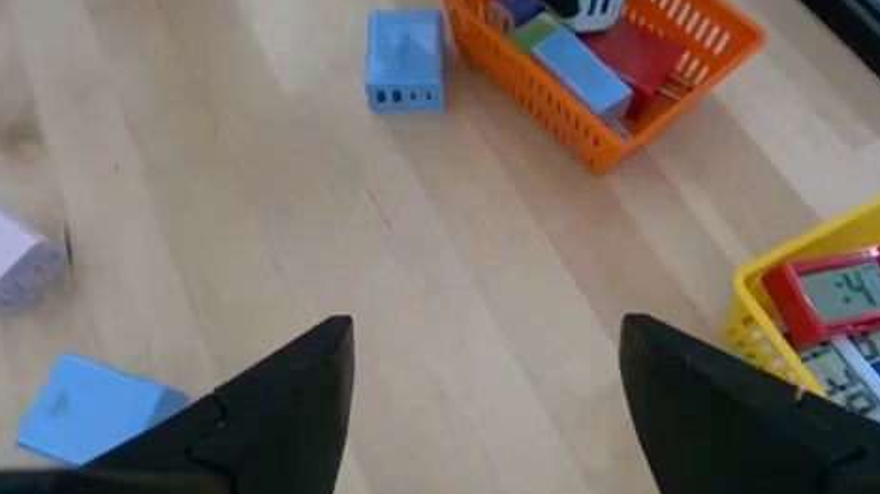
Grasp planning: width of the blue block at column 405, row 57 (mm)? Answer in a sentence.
The width across the blue block at column 405, row 57 works out to 44 mm.
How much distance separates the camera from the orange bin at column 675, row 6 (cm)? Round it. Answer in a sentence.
The distance from the camera to the orange bin at column 675, row 6 is 35 cm.
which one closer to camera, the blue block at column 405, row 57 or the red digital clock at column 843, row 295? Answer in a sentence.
From the camera's viewpoint, the closer of the blue block at column 405, row 57 and the red digital clock at column 843, row 295 is the red digital clock.
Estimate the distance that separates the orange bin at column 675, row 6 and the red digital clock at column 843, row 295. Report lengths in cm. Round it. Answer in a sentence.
In the real scene, the orange bin at column 675, row 6 and the red digital clock at column 843, row 295 are separated by 18 cm, point to point.
